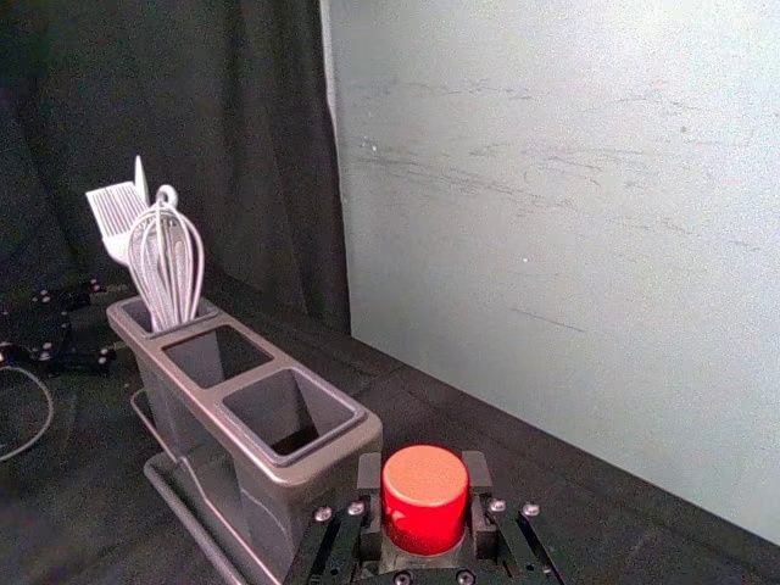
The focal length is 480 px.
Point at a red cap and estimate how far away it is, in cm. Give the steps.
Position in the image: (423, 478)
Edge pixels: (424, 445), (424, 553)
Size in pixels = 553 - 445 = 108 px
Real size: about 3.1 cm
Distance = focal length * real size / size in pixels = 480 * 3.1 / 108 = 13.8 cm
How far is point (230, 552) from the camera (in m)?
0.338
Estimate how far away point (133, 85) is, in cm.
76.0
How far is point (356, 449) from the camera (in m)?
0.218
